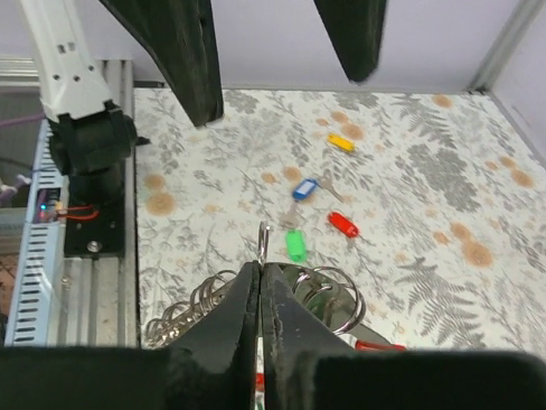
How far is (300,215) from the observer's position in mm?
614

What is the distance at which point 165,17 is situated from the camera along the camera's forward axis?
0.114 m

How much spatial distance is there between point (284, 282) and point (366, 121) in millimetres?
697

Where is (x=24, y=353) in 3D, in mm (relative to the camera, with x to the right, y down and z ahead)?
(-20, 12, 34)

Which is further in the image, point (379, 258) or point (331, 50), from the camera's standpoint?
point (331, 50)

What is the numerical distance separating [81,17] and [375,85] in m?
0.567

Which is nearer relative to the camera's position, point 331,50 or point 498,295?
point 498,295

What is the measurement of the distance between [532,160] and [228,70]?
0.579 meters

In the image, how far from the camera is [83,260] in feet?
1.672

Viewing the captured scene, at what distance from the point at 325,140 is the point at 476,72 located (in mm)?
454

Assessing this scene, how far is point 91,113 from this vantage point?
45.1 centimetres

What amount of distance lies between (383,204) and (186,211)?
290 millimetres

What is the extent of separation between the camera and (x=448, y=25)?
846 mm

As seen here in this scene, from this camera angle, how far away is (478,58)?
0.926m

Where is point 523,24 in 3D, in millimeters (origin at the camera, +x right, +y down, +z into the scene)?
(477, -345, 847)

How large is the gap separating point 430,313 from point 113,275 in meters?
0.392

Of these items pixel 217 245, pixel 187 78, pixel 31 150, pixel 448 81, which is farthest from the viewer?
pixel 448 81

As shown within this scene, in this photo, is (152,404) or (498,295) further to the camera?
(498,295)

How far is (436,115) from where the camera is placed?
2.731 ft

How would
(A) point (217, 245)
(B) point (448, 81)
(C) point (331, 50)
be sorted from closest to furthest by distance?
(A) point (217, 245)
(C) point (331, 50)
(B) point (448, 81)

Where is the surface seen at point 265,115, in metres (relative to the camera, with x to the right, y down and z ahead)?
(-0.013, -0.149, 0.739)

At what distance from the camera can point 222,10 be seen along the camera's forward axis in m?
0.733

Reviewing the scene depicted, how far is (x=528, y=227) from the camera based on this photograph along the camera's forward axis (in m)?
0.684
